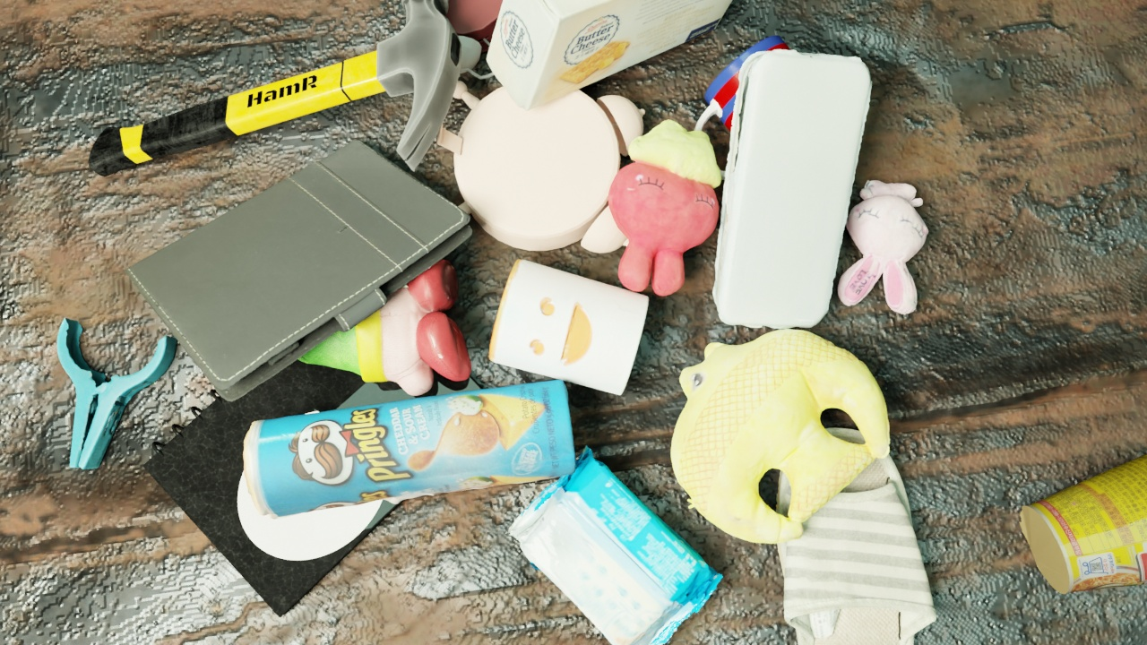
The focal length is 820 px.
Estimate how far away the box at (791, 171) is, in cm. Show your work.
Edges: (807, 53), (774, 328)
Real size ≈ 21.1 cm
Apparent size = sqrt((807 - 774)^2 + (328 - 53)^2) = 277 px
Distance from the camera = focal length * real size / apparent size = 820 * 21.1 / 277 = 62.5 cm
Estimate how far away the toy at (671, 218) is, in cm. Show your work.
Edges: (700, 131), (626, 288)
Real size ≈ 13.3 cm
Apparent size = sqrt((700 - 626)^2 + (288 - 131)^2) = 174 px
Distance from the camera = focal length * real size / apparent size = 820 * 13.3 / 174 = 62.7 cm
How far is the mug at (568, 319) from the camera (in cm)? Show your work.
Edges: (498, 307), (638, 349)
Real size ≈ 11.3 cm
Apparent size = sqrt((638 - 498)^2 + (349 - 307)^2) = 146 px
Distance from the camera = focal length * real size / apparent size = 820 * 11.3 / 146 = 63.5 cm
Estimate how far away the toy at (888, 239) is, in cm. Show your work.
Edges: (911, 184), (891, 310)
Real size ≈ 10.2 cm
Apparent size = sqrt((911 - 891)^2 + (310 - 184)^2) = 128 px
Distance from the camera = focal length * real size / apparent size = 820 * 10.2 / 128 = 65.3 cm
